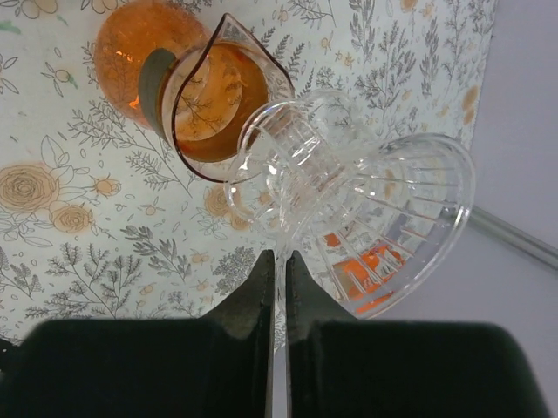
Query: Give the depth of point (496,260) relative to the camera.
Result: Roughly 667 mm
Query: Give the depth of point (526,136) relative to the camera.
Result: Roughly 554 mm
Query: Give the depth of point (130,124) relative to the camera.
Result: Roughly 272 mm
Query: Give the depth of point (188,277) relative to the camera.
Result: Roughly 396 mm
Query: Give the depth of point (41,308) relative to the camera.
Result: Roughly 307 mm
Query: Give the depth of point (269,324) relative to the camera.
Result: Roughly 70 mm
